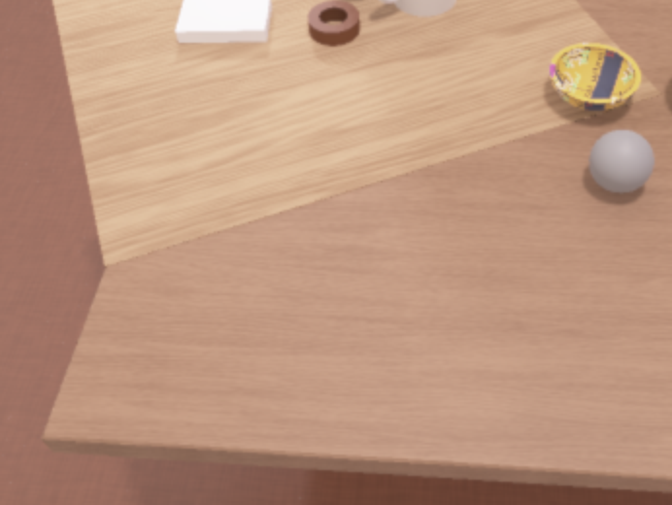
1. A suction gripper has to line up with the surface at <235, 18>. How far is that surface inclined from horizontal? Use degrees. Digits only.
0
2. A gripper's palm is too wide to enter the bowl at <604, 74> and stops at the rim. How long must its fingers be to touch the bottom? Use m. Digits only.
0.030
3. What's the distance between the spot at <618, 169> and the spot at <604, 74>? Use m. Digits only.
0.164
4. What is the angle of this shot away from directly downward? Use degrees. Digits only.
36
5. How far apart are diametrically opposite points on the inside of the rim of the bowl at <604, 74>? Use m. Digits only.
0.080
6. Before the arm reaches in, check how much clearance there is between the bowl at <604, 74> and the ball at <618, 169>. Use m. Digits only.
0.043
